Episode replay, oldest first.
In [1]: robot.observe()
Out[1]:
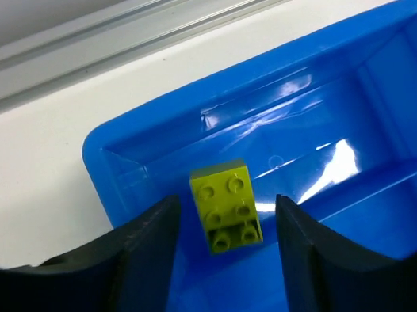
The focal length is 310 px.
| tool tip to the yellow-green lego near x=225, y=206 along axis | 0.010 m |
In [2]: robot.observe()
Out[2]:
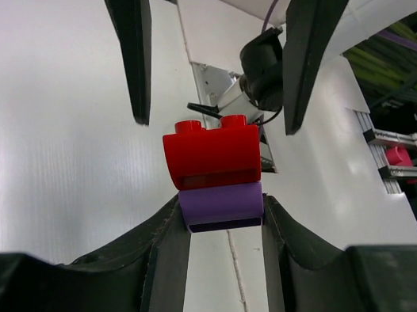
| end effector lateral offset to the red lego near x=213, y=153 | Left by 0.003 m |
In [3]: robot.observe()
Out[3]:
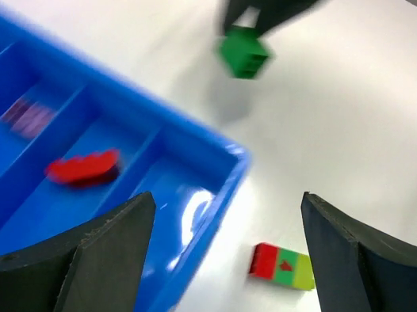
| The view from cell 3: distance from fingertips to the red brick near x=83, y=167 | 0.200 m |
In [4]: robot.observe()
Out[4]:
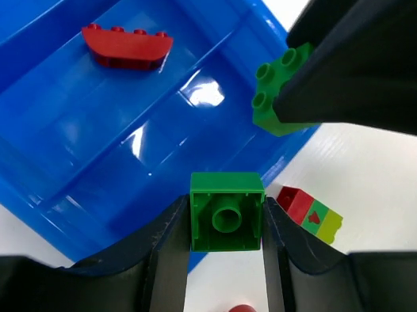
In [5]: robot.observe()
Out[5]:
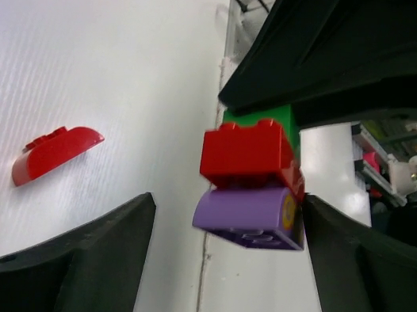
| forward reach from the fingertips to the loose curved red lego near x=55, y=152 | 0.068 m |
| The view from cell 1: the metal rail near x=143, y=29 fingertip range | 0.165 m |
